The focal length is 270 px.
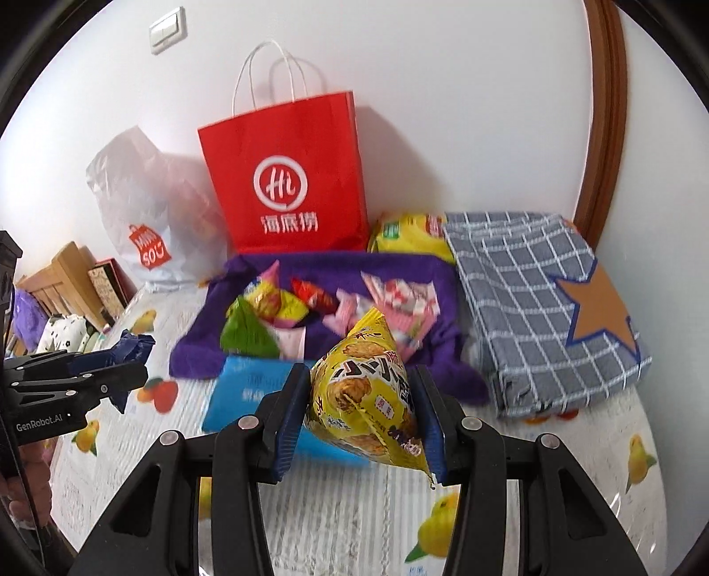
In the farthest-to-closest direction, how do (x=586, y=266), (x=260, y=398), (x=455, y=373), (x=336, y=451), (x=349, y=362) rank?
(x=586, y=266)
(x=455, y=373)
(x=260, y=398)
(x=336, y=451)
(x=349, y=362)

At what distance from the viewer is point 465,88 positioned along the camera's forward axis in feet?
1.033

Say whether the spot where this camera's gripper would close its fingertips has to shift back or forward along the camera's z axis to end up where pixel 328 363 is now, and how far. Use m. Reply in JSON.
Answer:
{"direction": "back", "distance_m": 0.028}

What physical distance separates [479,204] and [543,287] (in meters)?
0.209

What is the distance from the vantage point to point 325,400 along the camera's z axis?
0.089 m

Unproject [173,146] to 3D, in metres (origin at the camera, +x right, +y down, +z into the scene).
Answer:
(-0.371, -0.308, 0.384)

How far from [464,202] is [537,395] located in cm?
36.9

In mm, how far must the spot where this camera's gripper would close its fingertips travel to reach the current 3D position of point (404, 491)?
152

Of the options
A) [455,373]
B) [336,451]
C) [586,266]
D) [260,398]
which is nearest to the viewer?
[336,451]

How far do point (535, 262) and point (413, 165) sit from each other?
0.257m

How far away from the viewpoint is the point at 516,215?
0.402 m

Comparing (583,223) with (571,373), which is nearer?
(571,373)

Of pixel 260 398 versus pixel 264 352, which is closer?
pixel 260 398

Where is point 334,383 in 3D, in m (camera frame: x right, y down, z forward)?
(-0.008, 0.027, 0.087)

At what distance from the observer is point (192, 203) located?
1.260 feet

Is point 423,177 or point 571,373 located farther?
point 423,177

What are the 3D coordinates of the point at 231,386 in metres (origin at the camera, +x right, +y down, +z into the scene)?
(-0.118, 0.079, 0.224)

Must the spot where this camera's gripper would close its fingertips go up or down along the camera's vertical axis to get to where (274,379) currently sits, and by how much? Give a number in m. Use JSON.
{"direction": "down", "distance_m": 0.033}

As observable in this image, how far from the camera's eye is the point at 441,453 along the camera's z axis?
0.216ft

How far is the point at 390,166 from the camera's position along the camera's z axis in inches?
16.83

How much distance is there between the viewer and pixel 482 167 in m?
0.408

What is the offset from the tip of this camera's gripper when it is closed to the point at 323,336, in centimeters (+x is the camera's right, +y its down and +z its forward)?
(-4.4, 0.6, 19.1)

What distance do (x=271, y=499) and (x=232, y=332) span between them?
0.171 m

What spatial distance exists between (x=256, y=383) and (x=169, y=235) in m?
0.316

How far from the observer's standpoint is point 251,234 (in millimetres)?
415

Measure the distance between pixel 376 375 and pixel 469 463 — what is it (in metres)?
0.043

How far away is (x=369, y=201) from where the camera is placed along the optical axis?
47.4cm
